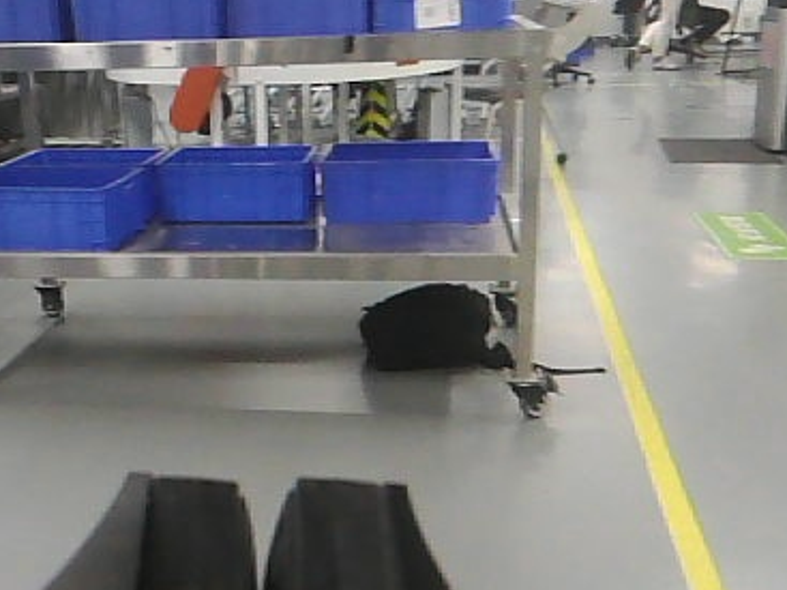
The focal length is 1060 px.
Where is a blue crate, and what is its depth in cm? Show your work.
Pixel: (211, 183)
Endpoints: (159, 184), (314, 184)
Apparent size = 314 - 159 = 155 px
True size ≈ 39.4 cm
Depth = focal length × true size / apparent size = 1060 × 39.4 / 155 = 269.4 cm
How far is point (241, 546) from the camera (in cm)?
9.9
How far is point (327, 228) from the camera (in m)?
2.588
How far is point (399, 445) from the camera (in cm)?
224.1
